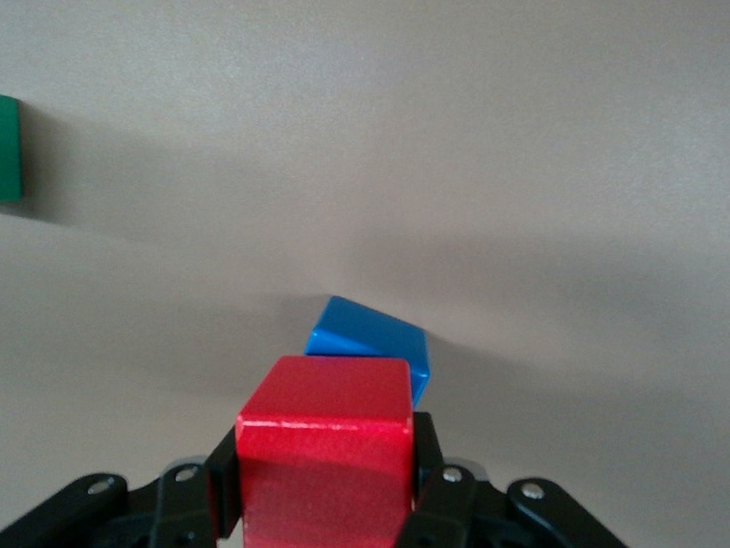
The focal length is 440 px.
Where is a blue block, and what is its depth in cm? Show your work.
Position in the image: (348, 330)
Edge pixels: (318, 320), (429, 373)
Span in pixels = √((429 − 318)² + (373 − 320)²) = 123 px
Physical span ≈ 4.9 cm
Depth = focal length × physical span ÷ span in pixels = 440 × 4.9 ÷ 123 = 17.5 cm
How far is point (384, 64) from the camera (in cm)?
18.4
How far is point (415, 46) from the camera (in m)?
0.181
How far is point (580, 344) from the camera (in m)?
0.204
